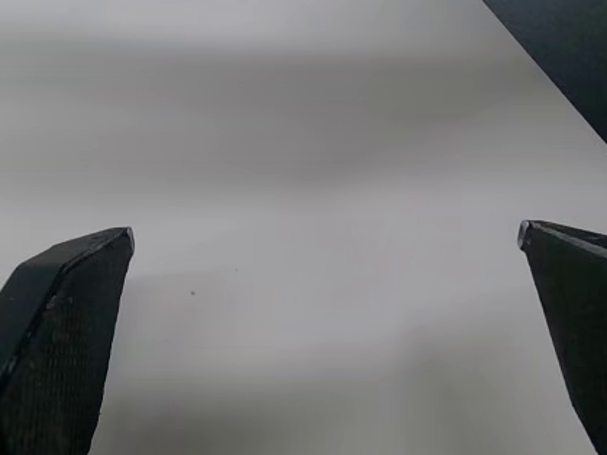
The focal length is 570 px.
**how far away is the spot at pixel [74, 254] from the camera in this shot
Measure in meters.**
0.079 m

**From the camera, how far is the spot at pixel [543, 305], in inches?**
3.9 in

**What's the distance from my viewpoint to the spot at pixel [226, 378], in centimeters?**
12.0 cm

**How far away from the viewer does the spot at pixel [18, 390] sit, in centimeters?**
6.0 cm

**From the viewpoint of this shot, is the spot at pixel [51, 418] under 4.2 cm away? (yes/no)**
no

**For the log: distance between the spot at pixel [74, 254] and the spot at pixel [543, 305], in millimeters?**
76 mm

